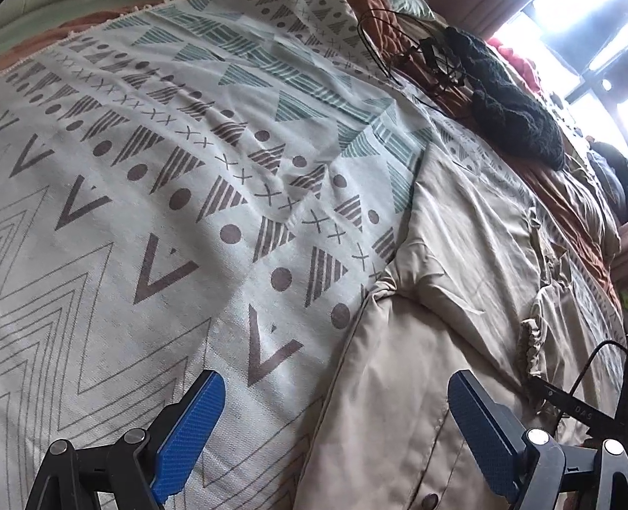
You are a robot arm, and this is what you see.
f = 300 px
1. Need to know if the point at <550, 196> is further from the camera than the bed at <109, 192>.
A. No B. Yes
B. Yes
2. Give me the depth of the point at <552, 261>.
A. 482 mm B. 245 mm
A. 482 mm
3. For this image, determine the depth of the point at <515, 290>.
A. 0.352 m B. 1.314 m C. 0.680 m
A. 0.352 m
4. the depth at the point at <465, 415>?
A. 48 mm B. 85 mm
B. 85 mm
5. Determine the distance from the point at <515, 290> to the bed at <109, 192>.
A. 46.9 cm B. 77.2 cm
A. 46.9 cm
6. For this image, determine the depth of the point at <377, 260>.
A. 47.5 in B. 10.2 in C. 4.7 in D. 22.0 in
B. 10.2 in
